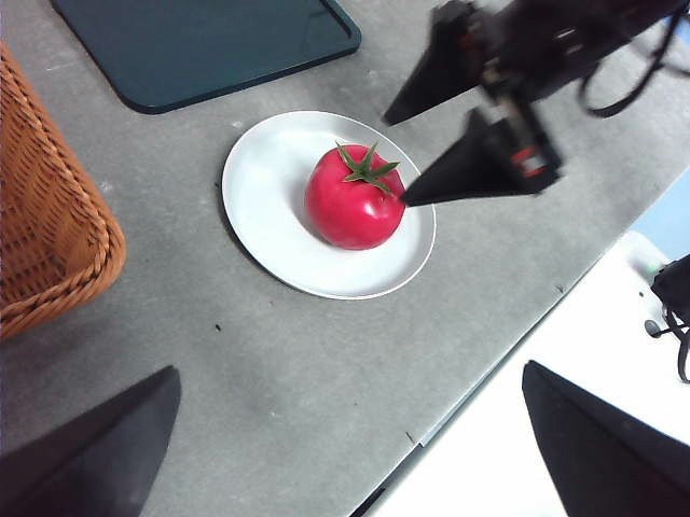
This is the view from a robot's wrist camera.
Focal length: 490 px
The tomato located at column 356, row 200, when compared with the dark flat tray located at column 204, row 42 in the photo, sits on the right.
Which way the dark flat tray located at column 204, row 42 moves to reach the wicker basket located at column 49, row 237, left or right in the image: left.
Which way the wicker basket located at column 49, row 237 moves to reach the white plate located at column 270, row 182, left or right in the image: right.
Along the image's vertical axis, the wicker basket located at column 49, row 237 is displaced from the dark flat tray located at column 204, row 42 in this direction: down.
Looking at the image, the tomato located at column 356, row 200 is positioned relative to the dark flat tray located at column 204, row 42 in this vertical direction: down.
